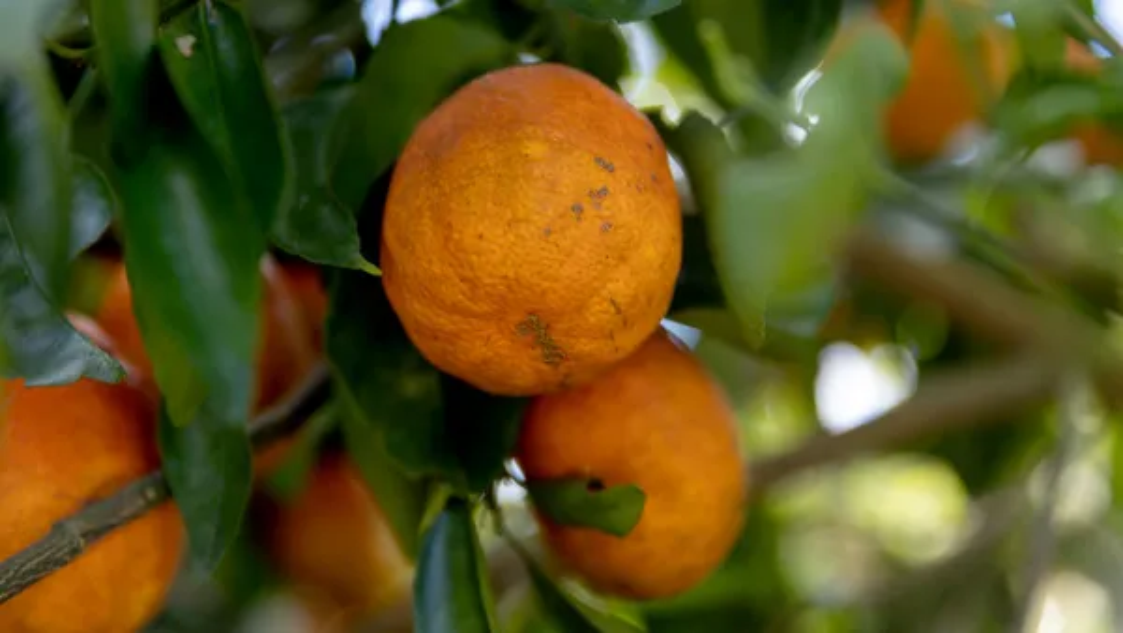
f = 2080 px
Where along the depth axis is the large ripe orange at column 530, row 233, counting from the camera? It's about 18 in away.
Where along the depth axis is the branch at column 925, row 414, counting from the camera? It's about 28 in away.
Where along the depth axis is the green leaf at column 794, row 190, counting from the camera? It's about 14 in away.
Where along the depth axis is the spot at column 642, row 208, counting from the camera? It's about 18 in away.
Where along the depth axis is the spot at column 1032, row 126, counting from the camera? It's about 20 in away.
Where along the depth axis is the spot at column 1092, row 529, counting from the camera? It's about 31 in away.
